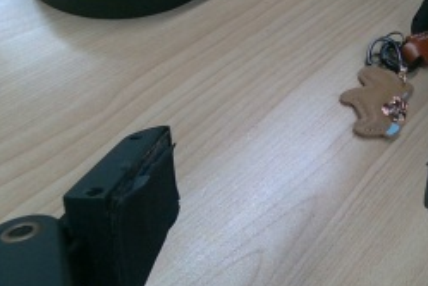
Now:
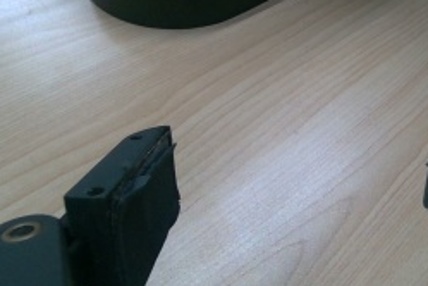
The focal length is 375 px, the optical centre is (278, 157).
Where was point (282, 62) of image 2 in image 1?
[241, 50]
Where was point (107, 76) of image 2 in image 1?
[46, 76]
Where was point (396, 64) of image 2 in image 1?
[366, 45]
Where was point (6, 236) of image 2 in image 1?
on the gripper
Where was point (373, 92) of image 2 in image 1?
[342, 77]
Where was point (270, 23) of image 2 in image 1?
[229, 6]
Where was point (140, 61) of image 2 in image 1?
[83, 56]
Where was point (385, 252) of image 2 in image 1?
[353, 255]
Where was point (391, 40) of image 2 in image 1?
[361, 18]
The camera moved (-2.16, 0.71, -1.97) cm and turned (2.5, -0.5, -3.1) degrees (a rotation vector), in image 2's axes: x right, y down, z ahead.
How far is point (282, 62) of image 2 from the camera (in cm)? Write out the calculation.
In image 1: (241, 50)
Lens distortion: small
With the camera's turn undone = (241, 50) rotated by (-2.5, 0.5, 3.1) degrees = (250, 66)
Disparity in x = 250 − 282 = -32 px
Pixels from centre = 250 − 278 = -28 px
Depth = (focal length × move right − pixels from centre × move ahead) ÷ disparity = (375 × (-2.16) − (-28) × (-1.97)) ÷ (-32) = (-810 − 55.16) ÷ (-32) = -865.16 ÷ (-32) = 27.0 cm
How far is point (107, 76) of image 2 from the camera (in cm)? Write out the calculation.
In image 1: (46, 76)
Lens distortion: small
With the camera's turn undone = (46, 76) rotated by (-2.5, 0.5, 3.1) degrees = (57, 81)
Disparity in x = 57 − 107 = -50 px
Pixels from centre = 57 − 278 = -221 px
Depth = (focal length × move right − pixels from centre × move ahead) ÷ disparity = (375 × (-2.16) − (-221) × (-1.97)) ÷ (-50) = (-810 − 435.37) ÷ (-50) = -1245.37 ÷ (-50) = 24.9 cm
